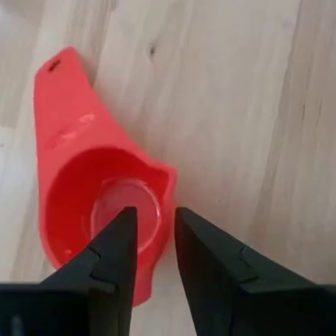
In the direction the gripper is pointing, how far off is the red measuring cup at [79, 177]? Use mm. Just the number. -> 35
To grab the red measuring cup at [79, 177], do I steer left or right? -> left
